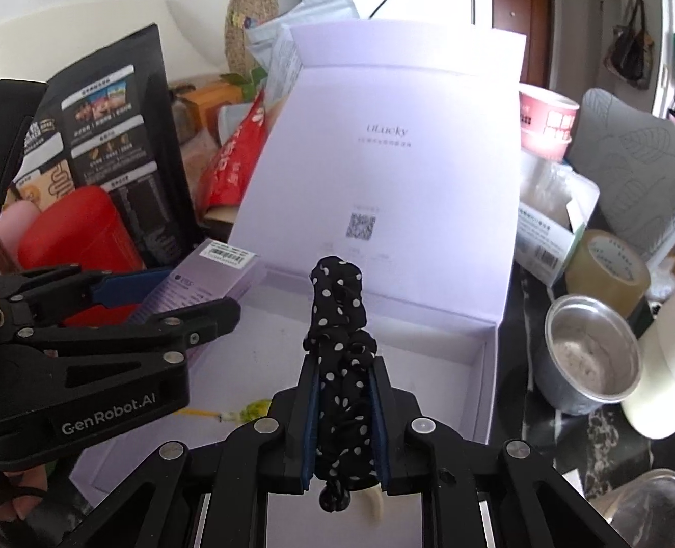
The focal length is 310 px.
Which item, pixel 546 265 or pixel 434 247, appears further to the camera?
pixel 546 265

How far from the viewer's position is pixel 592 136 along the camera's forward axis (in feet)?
1.501

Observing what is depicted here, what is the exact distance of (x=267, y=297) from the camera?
0.268m

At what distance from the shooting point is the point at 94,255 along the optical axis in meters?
0.183

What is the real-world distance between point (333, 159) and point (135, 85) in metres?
0.203

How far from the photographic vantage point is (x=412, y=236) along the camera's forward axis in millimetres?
216

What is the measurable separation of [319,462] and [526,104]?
0.356m

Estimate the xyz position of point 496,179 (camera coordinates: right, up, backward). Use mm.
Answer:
(120, 73, -208)

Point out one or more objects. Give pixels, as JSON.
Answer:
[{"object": "glass bowl", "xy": [655, 519]}]

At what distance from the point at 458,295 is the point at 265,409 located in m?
0.150

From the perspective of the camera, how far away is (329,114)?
261mm

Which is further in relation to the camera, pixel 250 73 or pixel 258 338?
pixel 250 73

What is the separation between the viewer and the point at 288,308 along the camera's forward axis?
26.7cm

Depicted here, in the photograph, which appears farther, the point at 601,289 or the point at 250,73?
the point at 250,73

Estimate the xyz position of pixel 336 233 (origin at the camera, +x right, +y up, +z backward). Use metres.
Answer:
(-0.001, 0.030, -0.232)

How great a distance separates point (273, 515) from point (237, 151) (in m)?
0.317

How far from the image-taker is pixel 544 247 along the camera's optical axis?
270 millimetres

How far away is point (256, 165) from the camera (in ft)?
0.896
